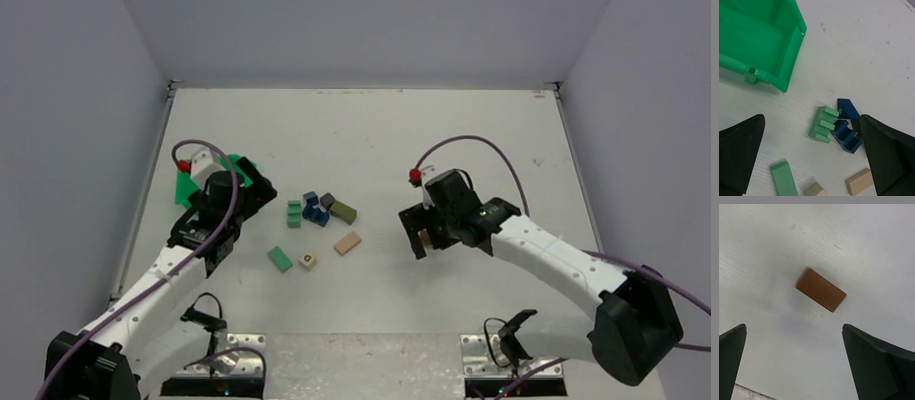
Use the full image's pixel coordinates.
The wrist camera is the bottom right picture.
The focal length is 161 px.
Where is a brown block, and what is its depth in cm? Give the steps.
Location: (821, 289)
Edges: (800, 276), (839, 304)
Span in pixels = √((839 - 800)² + (304 - 276)²) = 48 px
Real span ≈ 5.9 cm
Distance from the camera = focal length × real span / span in pixels = 161 × 5.9 / 48 = 19.8 cm
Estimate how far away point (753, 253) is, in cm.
20.8
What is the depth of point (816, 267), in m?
0.213
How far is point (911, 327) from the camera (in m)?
0.238
